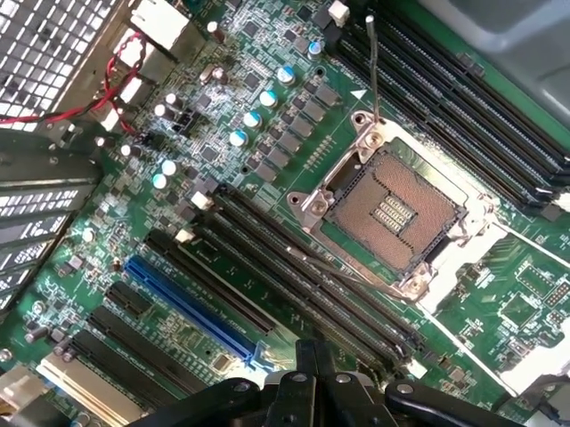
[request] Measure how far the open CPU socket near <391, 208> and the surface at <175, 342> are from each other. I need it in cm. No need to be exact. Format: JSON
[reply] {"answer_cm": 15}
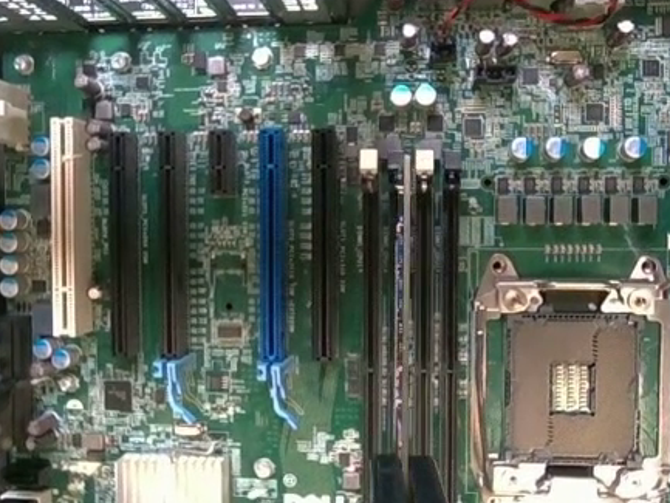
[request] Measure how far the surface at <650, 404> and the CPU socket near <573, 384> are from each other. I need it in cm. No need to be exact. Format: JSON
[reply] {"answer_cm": 3}
